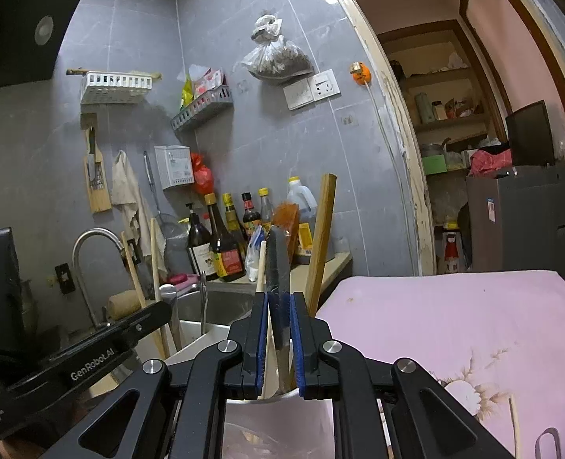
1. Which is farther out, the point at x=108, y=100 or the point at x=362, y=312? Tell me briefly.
The farther one is the point at x=108, y=100.
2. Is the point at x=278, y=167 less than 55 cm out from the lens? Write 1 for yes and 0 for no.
0
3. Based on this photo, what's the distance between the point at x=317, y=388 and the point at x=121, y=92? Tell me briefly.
roughly 91 cm
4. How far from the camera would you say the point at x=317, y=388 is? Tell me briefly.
I'd estimate 6 cm.
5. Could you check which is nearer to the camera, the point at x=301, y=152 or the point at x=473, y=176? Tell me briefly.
The point at x=301, y=152 is closer to the camera.
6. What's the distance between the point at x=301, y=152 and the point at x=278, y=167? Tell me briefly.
I'd say 10 cm.
